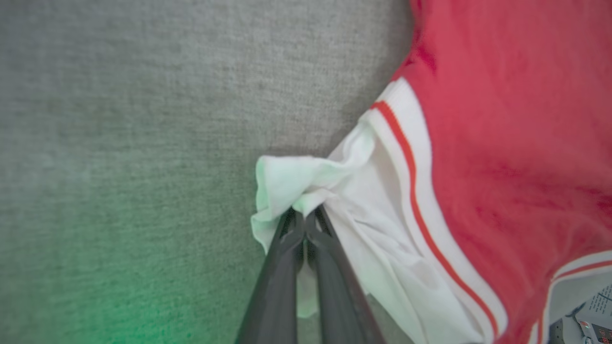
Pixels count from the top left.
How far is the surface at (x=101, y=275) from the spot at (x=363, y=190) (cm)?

9.3

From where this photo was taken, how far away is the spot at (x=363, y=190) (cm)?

9.7

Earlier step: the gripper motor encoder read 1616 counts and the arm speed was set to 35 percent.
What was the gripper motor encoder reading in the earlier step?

1616 counts

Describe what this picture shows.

Two dark gripper fingers are at a bunched white part of a red and white cloth item lying on a grey surface, with a green tint at the lower left.

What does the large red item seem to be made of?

Fabric

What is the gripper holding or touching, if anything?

White cloth

